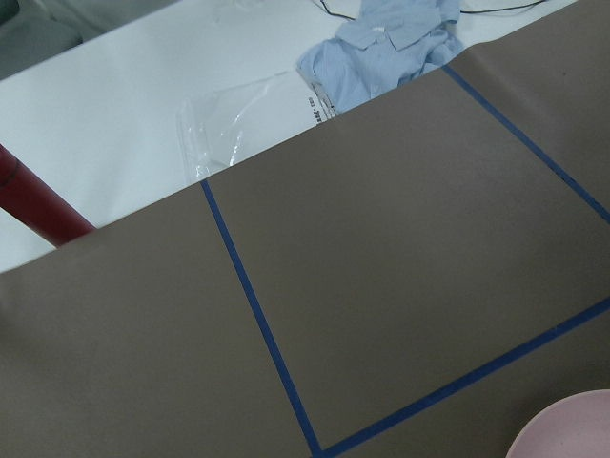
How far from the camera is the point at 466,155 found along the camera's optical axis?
0.574 meters

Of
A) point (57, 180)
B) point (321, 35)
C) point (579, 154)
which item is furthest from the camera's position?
point (321, 35)

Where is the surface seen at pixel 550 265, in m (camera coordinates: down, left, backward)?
(0.037, -0.266, -0.481)

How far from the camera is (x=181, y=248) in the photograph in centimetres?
58.0

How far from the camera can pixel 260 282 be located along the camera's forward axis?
0.534m

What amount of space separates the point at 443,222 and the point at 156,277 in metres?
0.363

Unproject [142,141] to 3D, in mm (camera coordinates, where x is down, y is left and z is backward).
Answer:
(-172, 311, -846)

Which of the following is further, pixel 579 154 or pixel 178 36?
pixel 178 36

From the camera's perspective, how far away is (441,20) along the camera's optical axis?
2.637 feet

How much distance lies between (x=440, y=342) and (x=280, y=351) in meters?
0.170

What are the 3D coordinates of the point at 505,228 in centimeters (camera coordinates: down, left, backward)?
(-0.4, -23.1, -51.2)

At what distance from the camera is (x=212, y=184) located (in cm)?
62.7

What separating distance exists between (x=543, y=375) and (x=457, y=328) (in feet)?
0.289

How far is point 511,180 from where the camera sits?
1.782 ft

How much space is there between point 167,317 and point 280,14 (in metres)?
0.734

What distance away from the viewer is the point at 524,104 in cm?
60.0

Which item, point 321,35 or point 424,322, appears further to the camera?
point 321,35

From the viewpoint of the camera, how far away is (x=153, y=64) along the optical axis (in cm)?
96.3

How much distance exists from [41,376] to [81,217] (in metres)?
0.276

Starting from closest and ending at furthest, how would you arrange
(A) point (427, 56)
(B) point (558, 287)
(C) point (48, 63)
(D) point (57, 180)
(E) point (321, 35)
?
(B) point (558, 287), (A) point (427, 56), (D) point (57, 180), (E) point (321, 35), (C) point (48, 63)

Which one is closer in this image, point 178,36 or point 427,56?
point 427,56

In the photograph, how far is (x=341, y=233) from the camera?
0.548 metres

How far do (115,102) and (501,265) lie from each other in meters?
0.809
